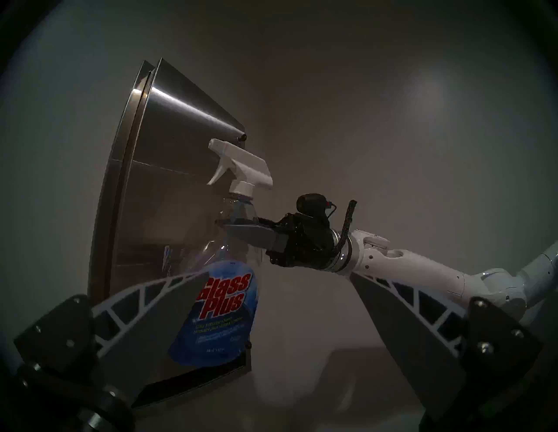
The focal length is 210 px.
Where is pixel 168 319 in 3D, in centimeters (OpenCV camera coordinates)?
(-4.4, 4.1, 7.8)

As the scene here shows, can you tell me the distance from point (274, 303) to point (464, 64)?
1150 millimetres

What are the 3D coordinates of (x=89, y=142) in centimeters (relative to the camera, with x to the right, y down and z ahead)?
(-32.0, -12.7, 30.3)

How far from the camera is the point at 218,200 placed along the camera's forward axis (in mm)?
481

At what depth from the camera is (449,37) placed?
0.64 meters

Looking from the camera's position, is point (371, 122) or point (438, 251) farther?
point (371, 122)

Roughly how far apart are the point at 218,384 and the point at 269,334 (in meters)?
0.29

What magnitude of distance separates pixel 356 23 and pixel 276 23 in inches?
18.52

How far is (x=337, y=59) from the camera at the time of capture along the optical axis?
2.750ft

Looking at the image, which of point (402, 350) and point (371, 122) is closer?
point (402, 350)

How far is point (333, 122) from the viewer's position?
0.80 m

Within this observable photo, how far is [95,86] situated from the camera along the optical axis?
313 millimetres

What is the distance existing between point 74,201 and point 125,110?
0.667 ft

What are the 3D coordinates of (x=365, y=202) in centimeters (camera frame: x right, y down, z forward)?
(29.4, -5.0, 70.0)

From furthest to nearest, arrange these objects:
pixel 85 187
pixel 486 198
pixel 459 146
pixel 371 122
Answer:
1. pixel 371 122
2. pixel 459 146
3. pixel 486 198
4. pixel 85 187

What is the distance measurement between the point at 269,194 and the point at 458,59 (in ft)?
3.07

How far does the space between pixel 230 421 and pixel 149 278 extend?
416mm

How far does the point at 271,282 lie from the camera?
0.71 m

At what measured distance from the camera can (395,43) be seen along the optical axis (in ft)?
2.42

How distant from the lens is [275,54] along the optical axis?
99.5cm

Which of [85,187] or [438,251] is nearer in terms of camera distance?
[85,187]

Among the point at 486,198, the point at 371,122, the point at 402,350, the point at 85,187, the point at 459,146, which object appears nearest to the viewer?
the point at 402,350

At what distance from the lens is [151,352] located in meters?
0.07
